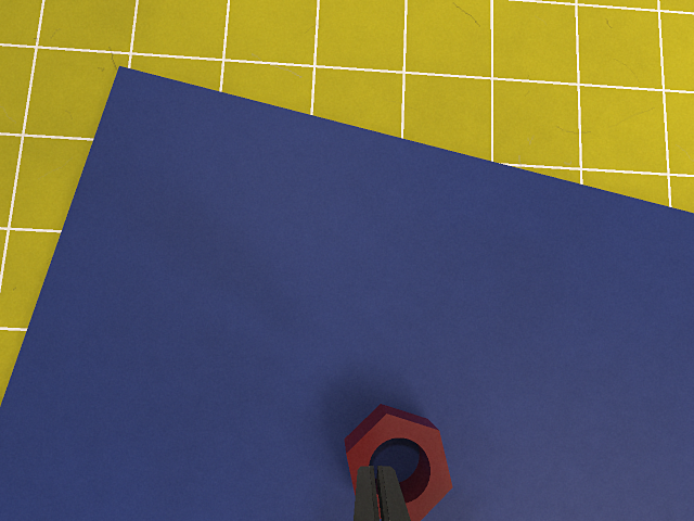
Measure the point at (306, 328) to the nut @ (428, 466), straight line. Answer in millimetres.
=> about 51 millimetres
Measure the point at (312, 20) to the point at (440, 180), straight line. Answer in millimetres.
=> about 70 millimetres
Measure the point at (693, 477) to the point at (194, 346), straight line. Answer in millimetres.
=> about 156 millimetres
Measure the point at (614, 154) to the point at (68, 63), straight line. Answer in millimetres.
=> about 183 millimetres
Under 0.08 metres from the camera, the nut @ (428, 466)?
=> nope
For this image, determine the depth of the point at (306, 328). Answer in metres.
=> about 0.129 metres
